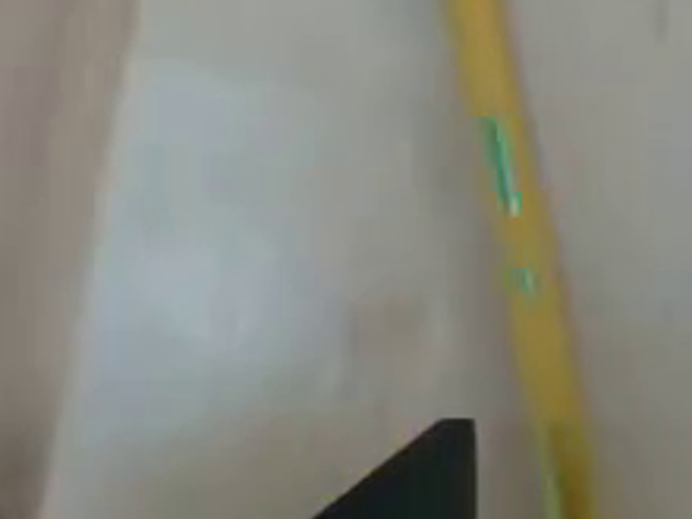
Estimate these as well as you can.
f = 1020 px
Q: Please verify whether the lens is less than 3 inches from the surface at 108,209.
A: No.
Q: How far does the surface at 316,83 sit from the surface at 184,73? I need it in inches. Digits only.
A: 0.7
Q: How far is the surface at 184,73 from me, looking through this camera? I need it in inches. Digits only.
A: 5.4
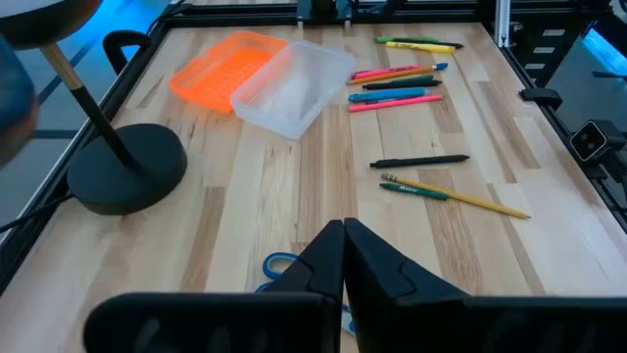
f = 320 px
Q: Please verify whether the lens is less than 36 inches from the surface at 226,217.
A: Yes.
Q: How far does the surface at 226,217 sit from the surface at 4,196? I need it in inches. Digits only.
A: 66.9
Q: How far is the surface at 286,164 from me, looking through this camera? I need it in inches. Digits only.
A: 18.1
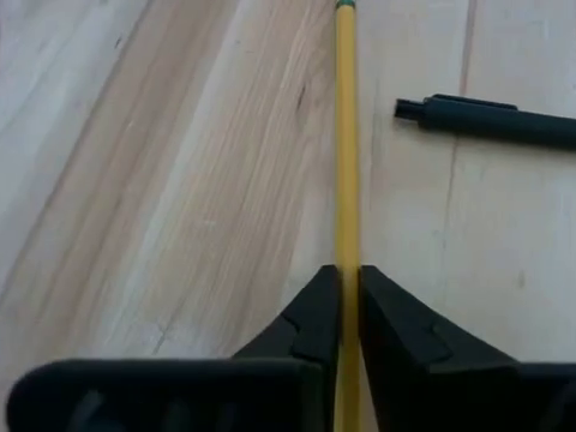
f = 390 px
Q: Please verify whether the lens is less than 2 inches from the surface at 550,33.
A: No.
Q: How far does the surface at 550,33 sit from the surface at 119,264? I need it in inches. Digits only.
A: 5.1
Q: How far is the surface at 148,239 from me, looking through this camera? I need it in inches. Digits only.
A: 3.7
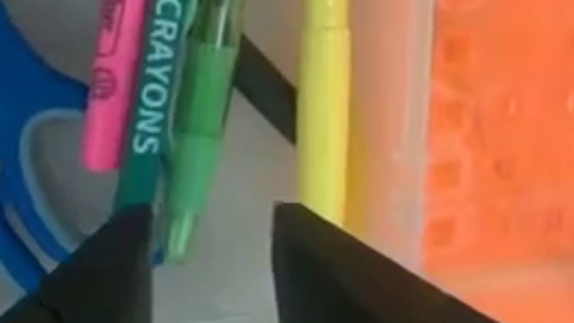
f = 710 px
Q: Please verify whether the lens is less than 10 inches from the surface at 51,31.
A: Yes.
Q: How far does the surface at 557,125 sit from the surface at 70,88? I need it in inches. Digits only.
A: 5.2
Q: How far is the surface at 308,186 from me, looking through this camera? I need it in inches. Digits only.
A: 6.4
